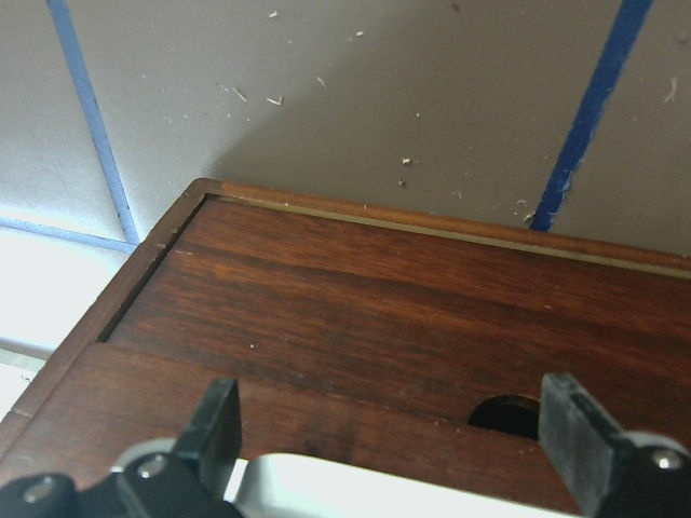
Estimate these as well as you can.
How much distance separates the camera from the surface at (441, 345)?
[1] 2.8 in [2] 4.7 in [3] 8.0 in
[3]
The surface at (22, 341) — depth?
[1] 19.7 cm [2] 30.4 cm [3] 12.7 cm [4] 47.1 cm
[4]
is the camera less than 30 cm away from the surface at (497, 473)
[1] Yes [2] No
[1]
